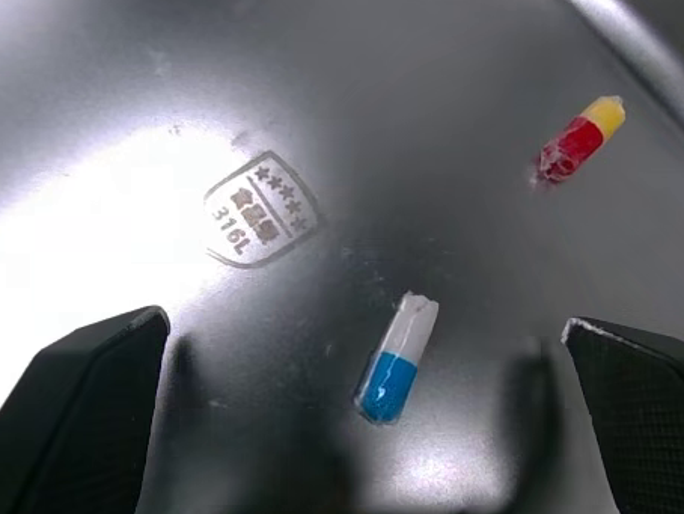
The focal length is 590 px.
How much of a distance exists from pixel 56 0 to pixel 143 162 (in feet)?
0.14

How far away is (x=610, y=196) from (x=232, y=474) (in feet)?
0.32

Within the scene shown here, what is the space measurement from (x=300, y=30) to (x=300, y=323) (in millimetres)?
66

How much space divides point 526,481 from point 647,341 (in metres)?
0.04

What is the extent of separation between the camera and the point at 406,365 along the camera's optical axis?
10.7 cm

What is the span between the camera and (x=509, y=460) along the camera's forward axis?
0.360ft

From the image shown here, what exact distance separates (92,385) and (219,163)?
0.07 m

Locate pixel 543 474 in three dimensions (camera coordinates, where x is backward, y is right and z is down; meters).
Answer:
(-0.110, 0.038, 0.041)

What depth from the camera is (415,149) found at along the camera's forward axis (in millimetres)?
128

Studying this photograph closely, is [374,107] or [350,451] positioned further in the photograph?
[374,107]

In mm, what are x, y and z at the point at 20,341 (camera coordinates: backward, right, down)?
(-109, -61, 16)

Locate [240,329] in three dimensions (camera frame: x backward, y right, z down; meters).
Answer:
(-0.114, -0.020, 0.014)

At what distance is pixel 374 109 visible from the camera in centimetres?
13.0

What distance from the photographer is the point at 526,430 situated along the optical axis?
0.11m

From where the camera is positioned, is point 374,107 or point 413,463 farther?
point 374,107

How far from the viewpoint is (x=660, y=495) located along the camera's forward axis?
2.94 inches

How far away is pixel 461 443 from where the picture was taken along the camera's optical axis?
0.11 m

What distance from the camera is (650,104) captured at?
136mm

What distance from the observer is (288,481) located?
0.11 meters
